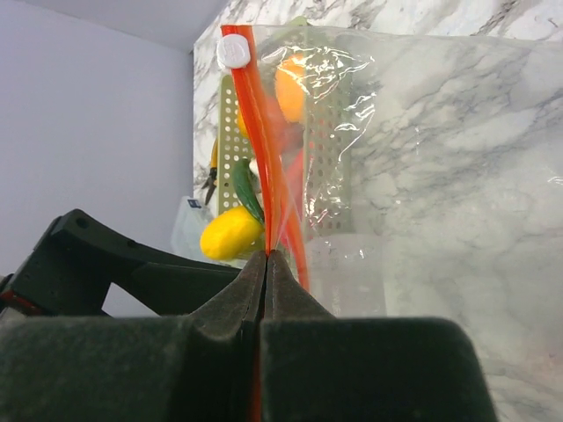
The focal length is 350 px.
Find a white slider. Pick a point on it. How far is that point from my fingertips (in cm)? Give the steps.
Where the fingertips would meet: at (269, 258), depth ≈ 14.9 cm
White slider: at (233, 51), depth ≈ 13.5 cm
Ahead = object depth - fingertip depth = 13.5 - 14.9 = -1.4 cm
Right of the fingertips ≈ -1.4 cm
Down from the fingertips ≈ -8.3 cm
Straight-line distance = sqrt(ahead^2 + right^2 + down^2) = sqrt((-1.4)^2 + (-1.4)^2 + (-8.3)^2) = 8.5 cm
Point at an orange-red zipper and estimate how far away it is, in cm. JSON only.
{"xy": [264, 150], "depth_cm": 13.8}
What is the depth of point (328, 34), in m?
0.426
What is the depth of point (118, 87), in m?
0.800
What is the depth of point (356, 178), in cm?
42.2
